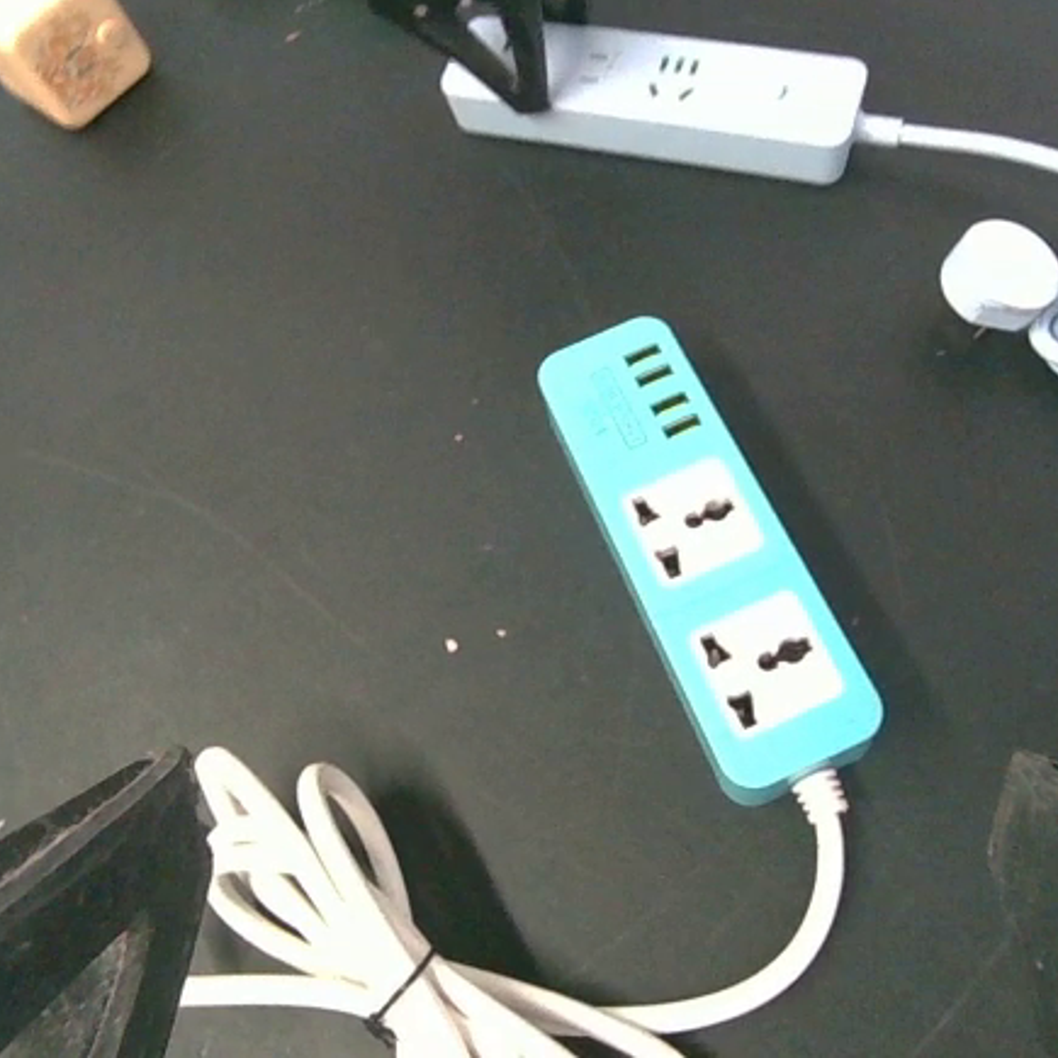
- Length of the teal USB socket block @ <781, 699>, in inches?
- around 6.2 inches
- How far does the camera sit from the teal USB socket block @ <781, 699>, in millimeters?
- around 269 millimeters
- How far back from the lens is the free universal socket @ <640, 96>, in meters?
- around 0.385 meters
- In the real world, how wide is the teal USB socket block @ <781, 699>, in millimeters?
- around 50 millimeters
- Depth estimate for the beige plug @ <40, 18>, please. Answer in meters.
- around 0.425 meters
